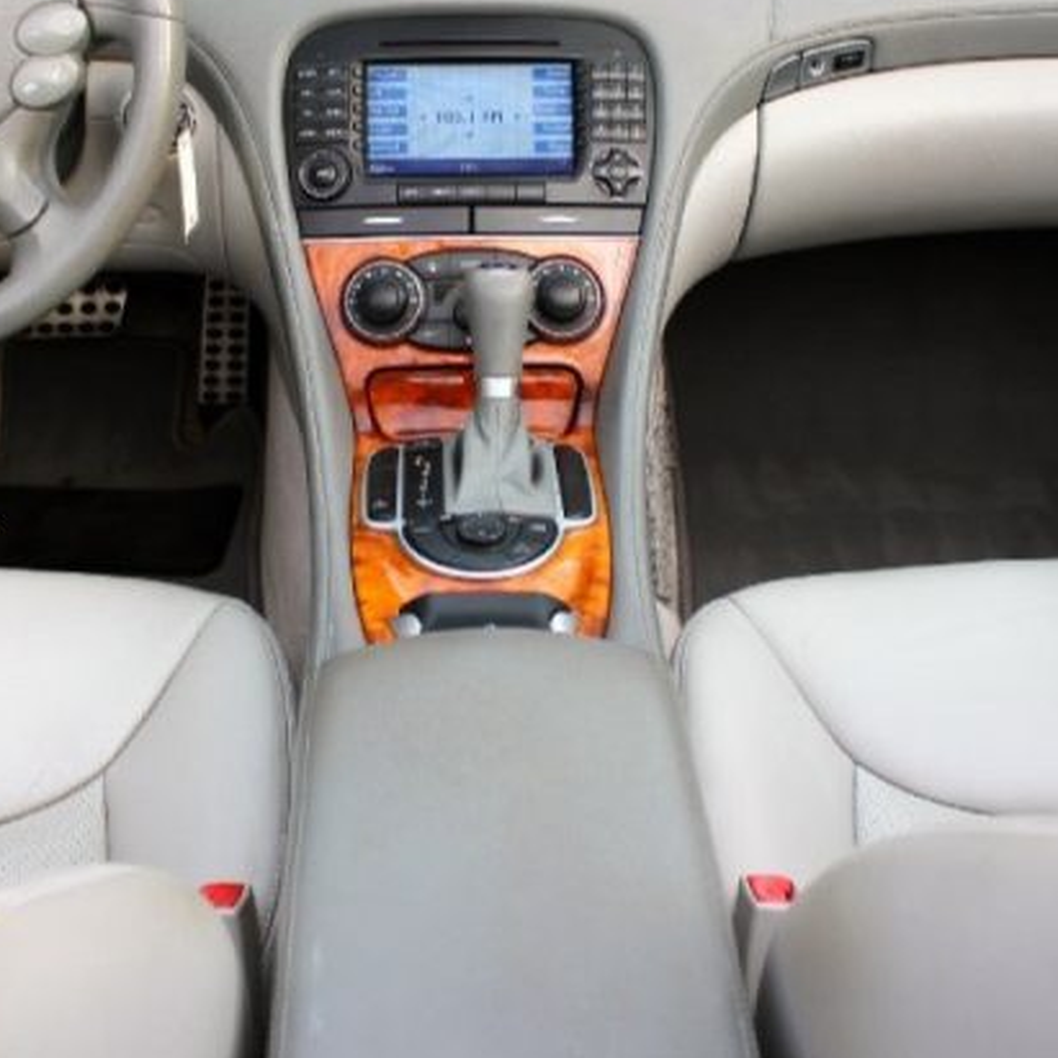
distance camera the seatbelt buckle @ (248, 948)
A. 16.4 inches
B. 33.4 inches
B.
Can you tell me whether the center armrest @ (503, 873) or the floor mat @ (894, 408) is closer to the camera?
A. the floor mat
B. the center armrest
B.
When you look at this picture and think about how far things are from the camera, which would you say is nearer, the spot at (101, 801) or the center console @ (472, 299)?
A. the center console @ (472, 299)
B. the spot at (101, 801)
B.
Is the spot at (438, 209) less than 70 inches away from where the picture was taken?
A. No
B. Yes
B.
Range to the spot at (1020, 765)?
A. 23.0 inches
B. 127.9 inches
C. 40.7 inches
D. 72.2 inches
C.
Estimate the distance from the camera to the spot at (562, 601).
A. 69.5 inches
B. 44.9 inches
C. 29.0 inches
B.
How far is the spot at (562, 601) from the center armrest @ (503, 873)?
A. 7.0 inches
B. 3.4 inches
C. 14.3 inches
C.
